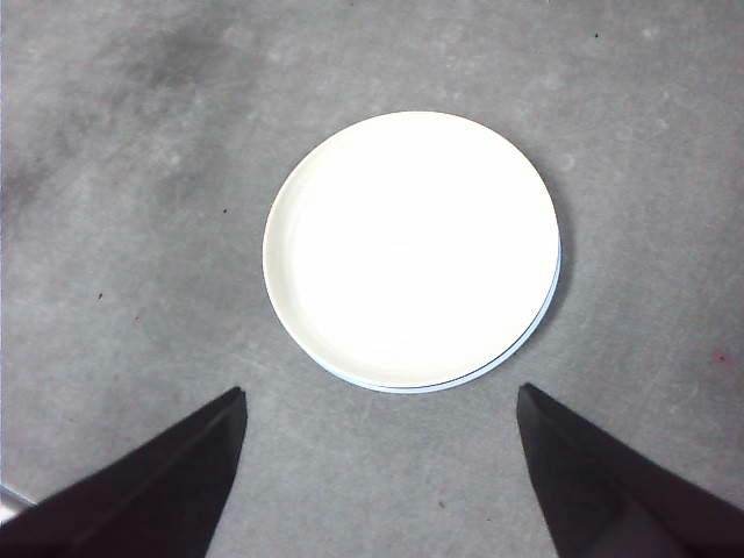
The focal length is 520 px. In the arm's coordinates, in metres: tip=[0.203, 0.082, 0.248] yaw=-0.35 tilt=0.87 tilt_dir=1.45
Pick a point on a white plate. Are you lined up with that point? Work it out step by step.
White plate: pixel (413, 244)
Where the gripper would land if lowered vertically: (473, 493)
Error right in the picture ~ -0.031 m
Error up in the picture ~ 0.171 m
Picture right, in the arm's axes = (cos(yaw), sin(yaw)) = (cos(-0.35), sin(-0.35)) = (0.939, -0.343)
Picture up, in the arm's axes = (-sin(yaw), cos(yaw)) = (0.343, 0.939)
Move = error right * picture right + error up * picture up = -0.031 * (0.939, -0.343) + 0.171 * (0.343, 0.939) = (0.030, 0.171) m
New position = tip + move = (0.203, 0.082) + (0.030, 0.171) = (0.233, 0.253) m
Distance to move = sqrt(0.030**2 + 0.171**2) = 0.174 m
Lined up (within 0.02 m)? 0.174 >= 0.02, so no
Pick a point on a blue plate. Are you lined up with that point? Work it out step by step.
Blue plate: pixel (544, 300)
Where the gripper would land if lowered vertically: (473, 493)
Error right in the picture ~ 0.055 m
Error up in the picture ~ 0.112 m
Picture right, in the arm's axes = (cos(yaw), sin(yaw)) = (cos(-0.35), sin(-0.35)) = (0.939, -0.343)
Picture up, in the arm's axes = (-sin(yaw), cos(yaw)) = (0.343, 0.939)
Move = error right * picture right + error up * picture up = 0.055 * (0.939, -0.343) + 0.112 * (0.343, 0.939) = (0.090, 0.086) m
New position = tip + move = (0.203, 0.082) + (0.090, 0.086) = (0.293, 0.168) m
Distance to move = sqrt(0.090**2 + 0.086**2) = 0.124 m
Lined up (within 0.02 m)? 0.124 >= 0.02, so no
